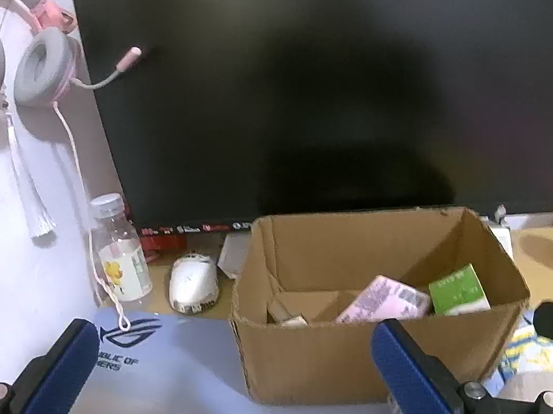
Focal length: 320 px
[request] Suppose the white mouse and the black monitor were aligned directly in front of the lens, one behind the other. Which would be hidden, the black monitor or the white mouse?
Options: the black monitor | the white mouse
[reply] the white mouse
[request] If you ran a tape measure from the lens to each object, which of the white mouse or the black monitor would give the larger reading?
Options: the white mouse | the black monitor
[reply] the white mouse
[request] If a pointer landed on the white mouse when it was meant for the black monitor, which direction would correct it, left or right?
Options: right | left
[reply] right
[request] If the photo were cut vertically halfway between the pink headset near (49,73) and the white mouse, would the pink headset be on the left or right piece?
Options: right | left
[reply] left
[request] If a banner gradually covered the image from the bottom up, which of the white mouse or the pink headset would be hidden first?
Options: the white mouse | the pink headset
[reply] the white mouse
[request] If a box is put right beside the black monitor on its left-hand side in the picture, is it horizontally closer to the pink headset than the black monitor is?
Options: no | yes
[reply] yes
